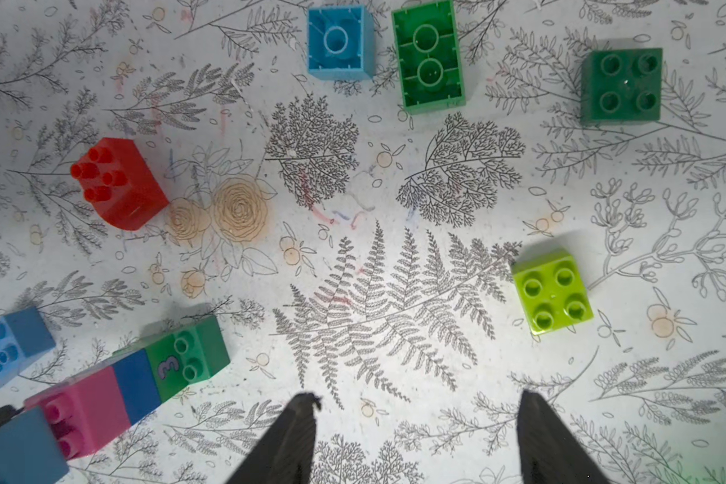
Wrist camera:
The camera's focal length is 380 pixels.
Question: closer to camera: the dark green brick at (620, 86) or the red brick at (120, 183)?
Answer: dark green brick

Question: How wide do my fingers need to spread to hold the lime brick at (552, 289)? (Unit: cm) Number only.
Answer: 3.2

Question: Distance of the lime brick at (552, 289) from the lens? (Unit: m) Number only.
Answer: 0.191

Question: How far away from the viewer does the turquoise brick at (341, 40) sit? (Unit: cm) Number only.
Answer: 20.5

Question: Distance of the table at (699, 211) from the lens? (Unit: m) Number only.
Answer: 0.196

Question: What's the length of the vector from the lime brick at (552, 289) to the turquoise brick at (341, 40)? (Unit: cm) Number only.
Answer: 16.5

